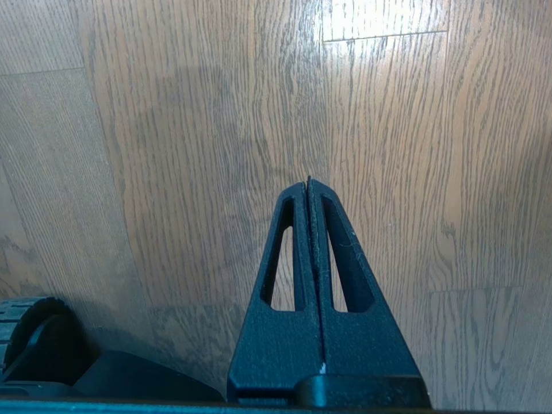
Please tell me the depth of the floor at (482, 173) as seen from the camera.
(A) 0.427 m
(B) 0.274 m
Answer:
(A)
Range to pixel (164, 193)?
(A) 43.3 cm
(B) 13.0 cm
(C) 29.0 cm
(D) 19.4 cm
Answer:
(A)
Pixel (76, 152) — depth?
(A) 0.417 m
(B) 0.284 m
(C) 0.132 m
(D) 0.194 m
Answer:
(A)
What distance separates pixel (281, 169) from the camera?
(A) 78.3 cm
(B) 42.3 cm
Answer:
(B)
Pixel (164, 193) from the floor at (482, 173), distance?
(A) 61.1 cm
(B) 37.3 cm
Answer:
(B)
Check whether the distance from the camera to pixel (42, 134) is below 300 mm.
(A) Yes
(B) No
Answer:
(B)
